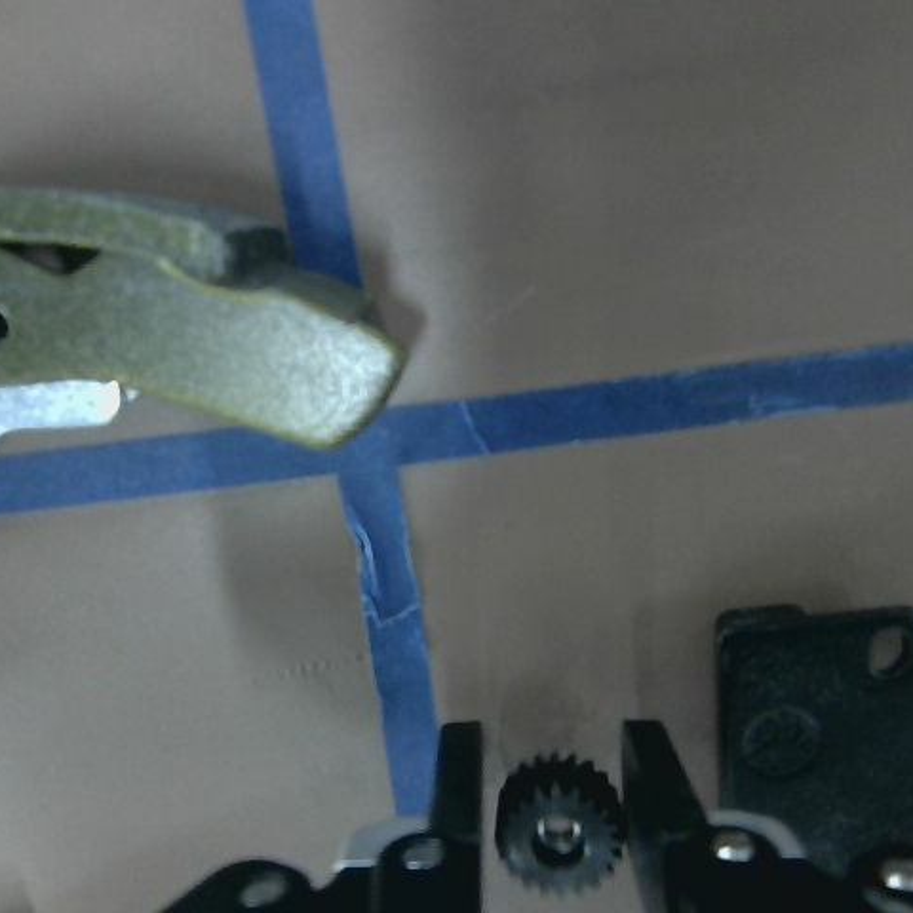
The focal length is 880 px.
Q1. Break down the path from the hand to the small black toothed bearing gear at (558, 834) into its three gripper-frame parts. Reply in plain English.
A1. Estimate: 0.0 centimetres to the right, 0.5 centimetres down and 1.2 centimetres back.

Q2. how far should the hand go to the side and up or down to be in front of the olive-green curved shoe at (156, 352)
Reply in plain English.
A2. 5.7 centimetres to the left and 7.6 centimetres up to line up with the olive-green curved shoe at (156, 352).

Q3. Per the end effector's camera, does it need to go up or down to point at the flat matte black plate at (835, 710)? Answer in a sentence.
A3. Shift up.

